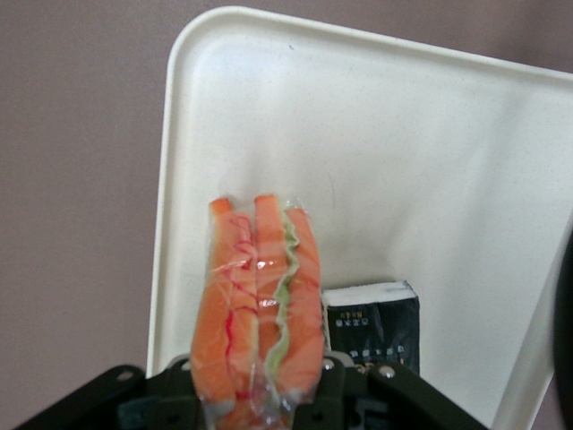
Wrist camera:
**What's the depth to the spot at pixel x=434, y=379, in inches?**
roughly 9.3 inches

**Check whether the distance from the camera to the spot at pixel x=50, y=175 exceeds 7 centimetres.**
yes

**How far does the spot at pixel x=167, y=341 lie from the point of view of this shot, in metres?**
roughly 0.214 metres

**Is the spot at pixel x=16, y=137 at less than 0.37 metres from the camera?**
yes

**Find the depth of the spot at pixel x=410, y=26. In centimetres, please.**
roughly 18.1 centimetres

